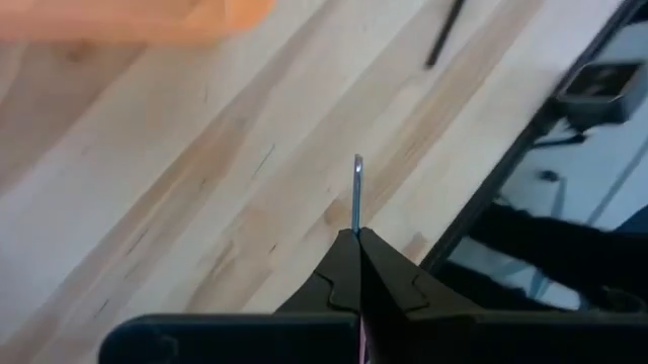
Q: Estimate the distance from the camera to the surface at (447, 83).
A: around 0.238 m
Q: i need the depth for the surface at (218, 28)
A: around 0.172 m
Q: How far from the surface at (78, 185) is the surface at (380, 124)?
A: around 0.176 m
Q: Which sits closer to the camera, the surface at (334, 166) or the surface at (6, 100), in this frame?
A: the surface at (6, 100)
Q: Compute the depth of the surface at (571, 98) in camera coordinates.
A: around 0.263 m
Q: In this picture, how far from the camera is the surface at (380, 124)?
A: around 0.223 m
